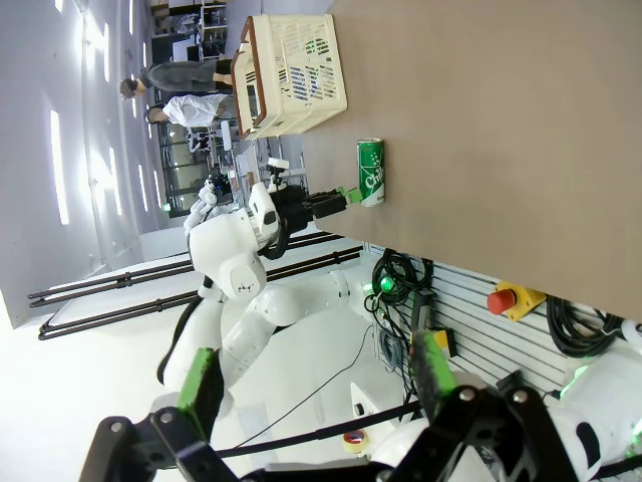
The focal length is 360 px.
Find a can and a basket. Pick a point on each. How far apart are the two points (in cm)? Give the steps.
Can: pixel (371, 171), depth ≈ 70.8 cm
Basket: pixel (297, 71), depth ≈ 74.5 cm
Gap across the image ≈ 28.7 cm
Depth gap = 74.5 − 70.8 = 3.7 cm
Distance = √(gap across the image² + depth gap²) = √(28.7² + 3.7²) = 28.9 cm
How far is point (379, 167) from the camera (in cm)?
70.7
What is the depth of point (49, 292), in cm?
144.9
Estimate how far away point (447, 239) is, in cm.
57.5
